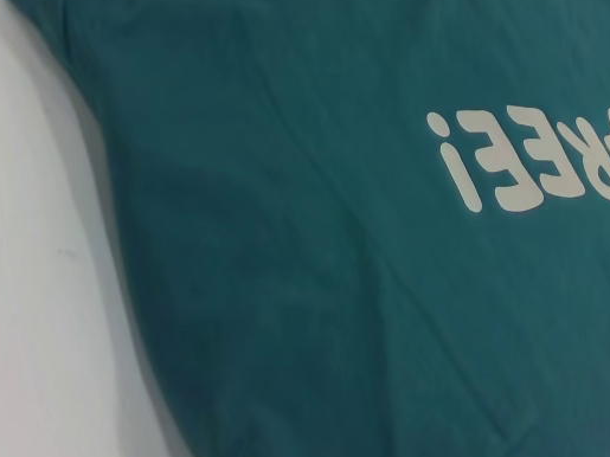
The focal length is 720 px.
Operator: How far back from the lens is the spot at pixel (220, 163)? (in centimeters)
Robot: About 22.8 cm.
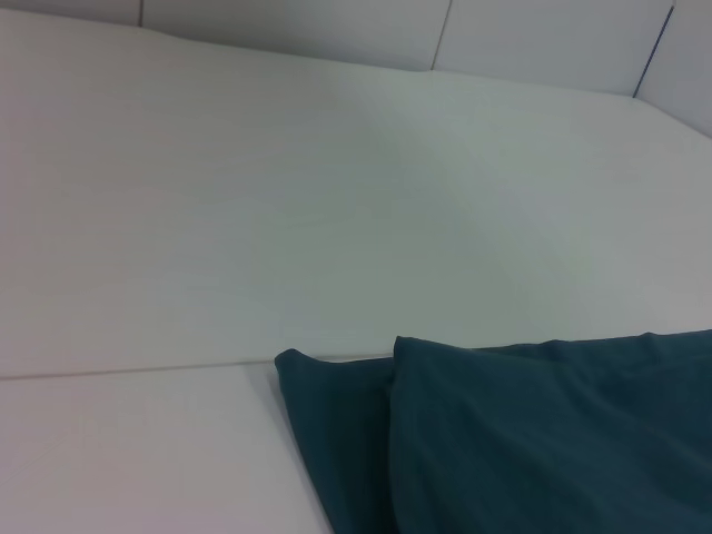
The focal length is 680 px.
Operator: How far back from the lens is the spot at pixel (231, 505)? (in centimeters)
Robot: About 27.4 cm.
